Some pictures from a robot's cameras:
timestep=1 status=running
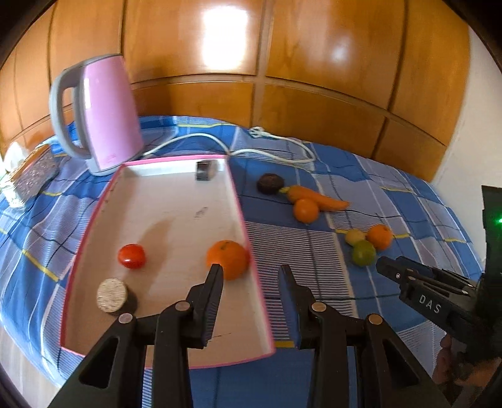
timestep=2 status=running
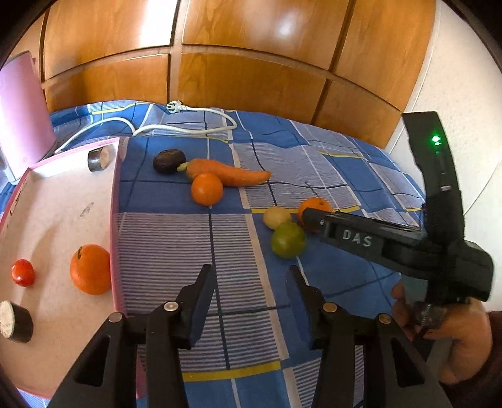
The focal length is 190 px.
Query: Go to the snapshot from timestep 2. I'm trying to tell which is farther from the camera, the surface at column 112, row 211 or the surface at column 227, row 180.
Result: I'd go with the surface at column 227, row 180.
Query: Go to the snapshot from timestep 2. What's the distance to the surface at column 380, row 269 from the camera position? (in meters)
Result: I'd estimate 0.185 m.
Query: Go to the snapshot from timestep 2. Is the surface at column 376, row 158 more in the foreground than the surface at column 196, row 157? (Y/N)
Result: N.
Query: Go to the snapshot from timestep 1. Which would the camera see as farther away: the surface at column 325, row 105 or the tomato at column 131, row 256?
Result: The surface at column 325, row 105 sits farther back.
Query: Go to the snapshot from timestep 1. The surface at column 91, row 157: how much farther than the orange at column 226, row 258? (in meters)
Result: Estimated 0.098 m.
